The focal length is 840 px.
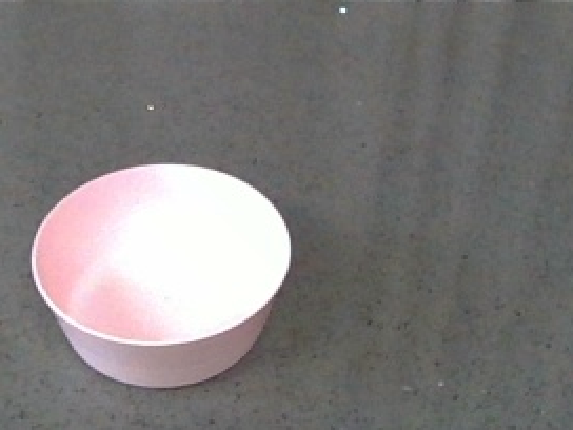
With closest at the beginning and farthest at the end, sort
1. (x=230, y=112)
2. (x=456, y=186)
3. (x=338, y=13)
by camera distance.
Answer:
(x=456, y=186), (x=230, y=112), (x=338, y=13)

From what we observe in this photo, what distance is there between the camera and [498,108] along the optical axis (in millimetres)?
596

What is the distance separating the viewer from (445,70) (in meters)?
0.64

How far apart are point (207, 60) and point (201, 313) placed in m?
0.27

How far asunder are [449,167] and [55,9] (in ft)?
1.21

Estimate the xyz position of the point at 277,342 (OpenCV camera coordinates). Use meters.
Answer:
(-0.005, 0.061, 0.416)

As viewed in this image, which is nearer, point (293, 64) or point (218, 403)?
point (218, 403)

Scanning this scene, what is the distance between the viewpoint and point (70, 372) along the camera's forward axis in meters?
0.39

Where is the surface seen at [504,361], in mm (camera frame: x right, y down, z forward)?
(101, 67, 415)

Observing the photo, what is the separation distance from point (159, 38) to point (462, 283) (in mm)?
327

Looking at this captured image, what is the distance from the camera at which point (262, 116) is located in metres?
0.57

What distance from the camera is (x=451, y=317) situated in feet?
1.43

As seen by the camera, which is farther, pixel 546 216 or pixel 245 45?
pixel 245 45

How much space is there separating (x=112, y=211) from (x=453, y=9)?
412 millimetres

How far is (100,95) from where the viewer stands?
0.58m

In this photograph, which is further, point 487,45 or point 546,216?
point 487,45

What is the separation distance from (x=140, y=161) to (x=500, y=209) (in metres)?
0.22

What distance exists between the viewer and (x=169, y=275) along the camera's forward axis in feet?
1.44

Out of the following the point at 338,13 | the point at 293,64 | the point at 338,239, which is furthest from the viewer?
the point at 338,13

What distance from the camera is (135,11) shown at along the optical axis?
69.7 centimetres

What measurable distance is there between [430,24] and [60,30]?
12.09 inches

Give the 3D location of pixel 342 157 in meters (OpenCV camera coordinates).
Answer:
(0.035, -0.038, 0.539)

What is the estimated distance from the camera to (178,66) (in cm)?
62.0
